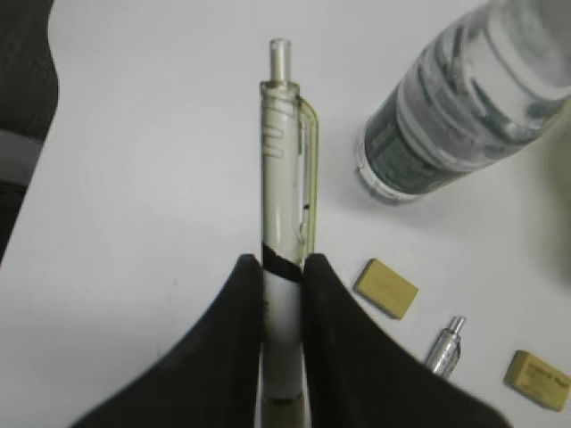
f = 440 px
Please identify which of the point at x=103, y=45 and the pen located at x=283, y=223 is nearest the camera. pen located at x=283, y=223
